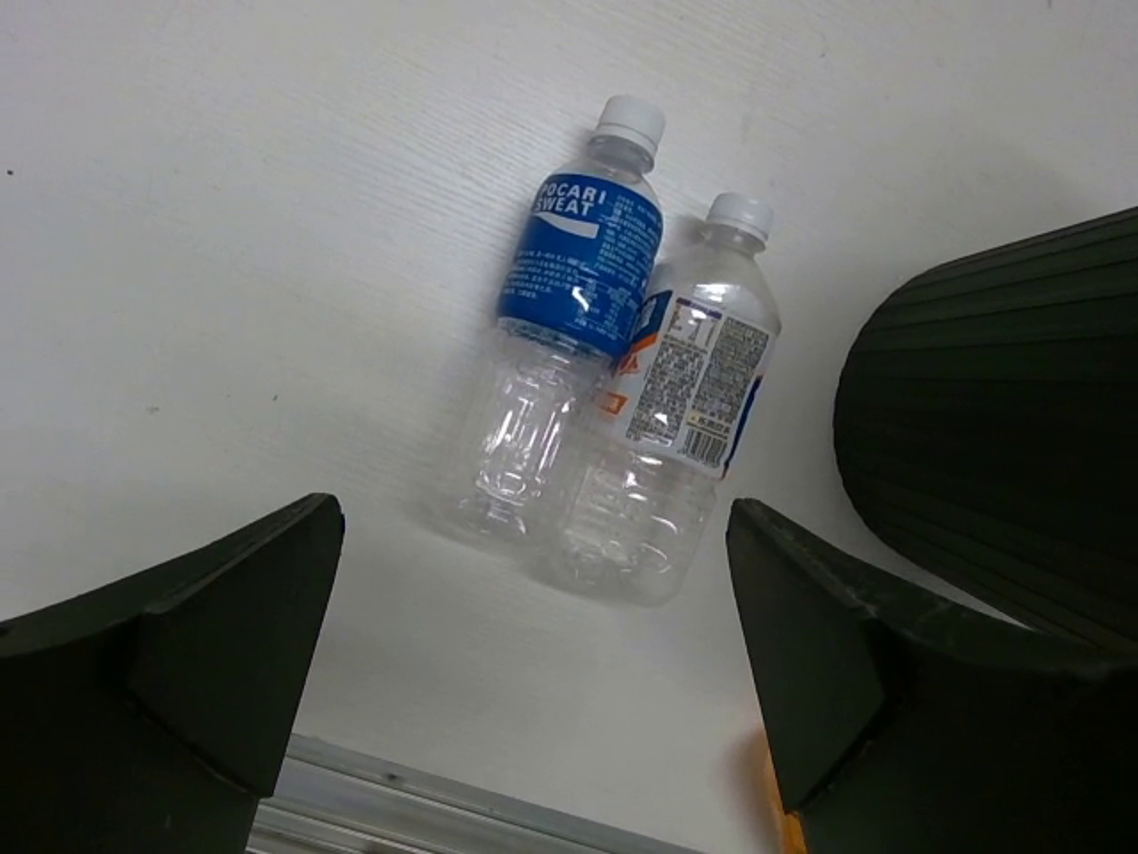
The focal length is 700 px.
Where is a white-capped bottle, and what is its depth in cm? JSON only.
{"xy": [649, 458], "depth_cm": 31.2}
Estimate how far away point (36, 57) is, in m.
0.309
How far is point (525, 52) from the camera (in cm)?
34.2
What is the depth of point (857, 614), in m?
0.085
